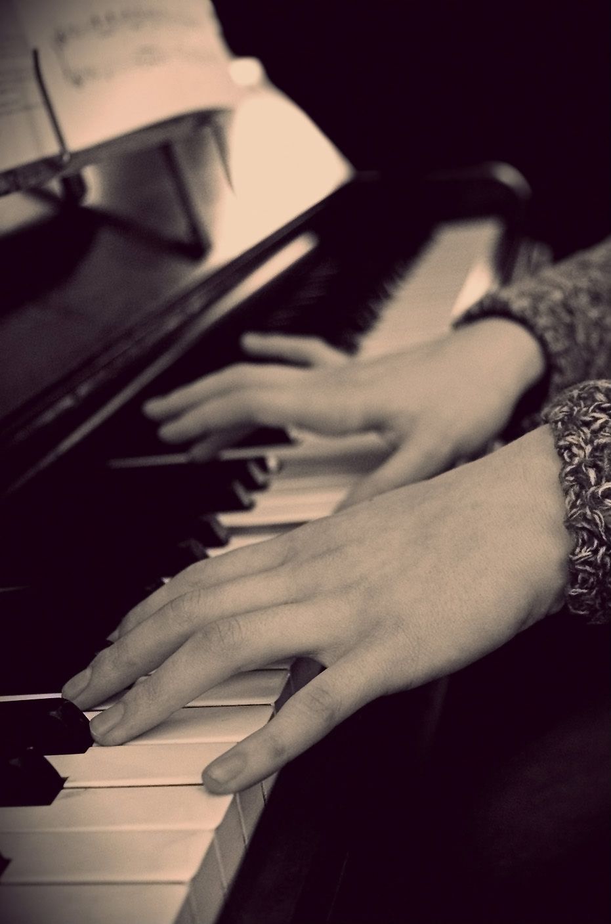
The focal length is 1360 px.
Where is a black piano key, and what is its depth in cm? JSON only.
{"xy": [178, 484], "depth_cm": 54.5}
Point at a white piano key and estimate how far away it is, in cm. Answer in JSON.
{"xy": [205, 724], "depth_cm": 39.2}
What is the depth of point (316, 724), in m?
0.380
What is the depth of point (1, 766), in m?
0.367
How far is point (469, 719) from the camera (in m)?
0.473
